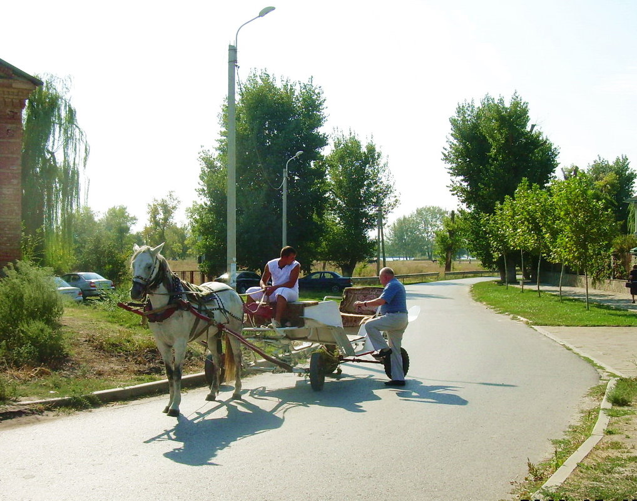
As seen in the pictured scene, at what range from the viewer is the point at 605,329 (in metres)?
18.3

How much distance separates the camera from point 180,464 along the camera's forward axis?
19.2ft

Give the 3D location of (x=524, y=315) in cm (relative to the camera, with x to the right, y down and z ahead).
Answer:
(783, 247, 2355)

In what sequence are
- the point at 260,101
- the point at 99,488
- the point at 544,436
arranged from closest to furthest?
the point at 99,488 < the point at 544,436 < the point at 260,101

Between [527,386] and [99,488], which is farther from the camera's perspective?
[527,386]

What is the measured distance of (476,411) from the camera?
812cm

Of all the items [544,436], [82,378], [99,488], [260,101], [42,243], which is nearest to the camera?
[99,488]

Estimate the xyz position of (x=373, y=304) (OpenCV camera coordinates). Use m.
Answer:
(0.89, 0.88, 10.05)

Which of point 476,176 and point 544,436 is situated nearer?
point 544,436

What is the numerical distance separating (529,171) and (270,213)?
62.0 feet

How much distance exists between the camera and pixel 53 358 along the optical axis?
10.2 metres

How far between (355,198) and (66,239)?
3106cm

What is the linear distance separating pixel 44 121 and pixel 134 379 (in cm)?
2453

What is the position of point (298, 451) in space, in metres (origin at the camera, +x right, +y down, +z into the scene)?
(-0.21, 2.04, 6.28)

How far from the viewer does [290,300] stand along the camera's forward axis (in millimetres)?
9750

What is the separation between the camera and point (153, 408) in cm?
835

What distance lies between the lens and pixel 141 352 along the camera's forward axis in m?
11.4

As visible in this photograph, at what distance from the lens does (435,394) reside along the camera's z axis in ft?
30.2

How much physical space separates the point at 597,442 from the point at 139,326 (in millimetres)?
10339

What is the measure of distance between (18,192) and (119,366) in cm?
716

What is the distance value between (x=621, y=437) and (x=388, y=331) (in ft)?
13.7

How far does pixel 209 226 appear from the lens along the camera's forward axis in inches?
1635

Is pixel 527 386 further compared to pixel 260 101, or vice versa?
pixel 260 101
